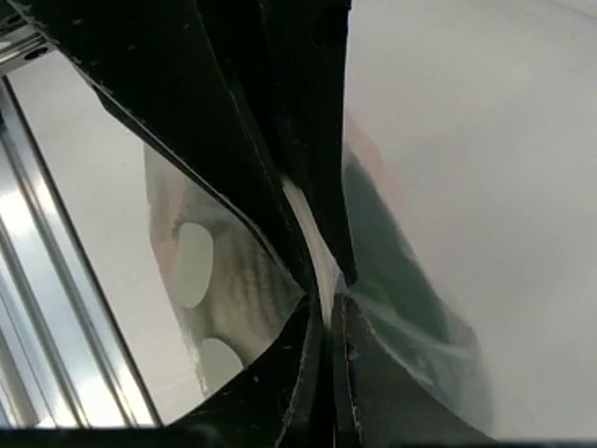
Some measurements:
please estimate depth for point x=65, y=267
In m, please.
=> About 0.486m.
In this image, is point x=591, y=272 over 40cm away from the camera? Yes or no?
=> Yes.
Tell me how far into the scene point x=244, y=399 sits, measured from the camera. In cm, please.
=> Roughly 8.8cm from the viewpoint.
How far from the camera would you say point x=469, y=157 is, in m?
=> It's roughly 0.502m from the lens.
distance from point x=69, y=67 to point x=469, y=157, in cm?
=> It's about 33.0cm.
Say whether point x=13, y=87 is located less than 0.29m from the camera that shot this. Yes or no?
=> No.
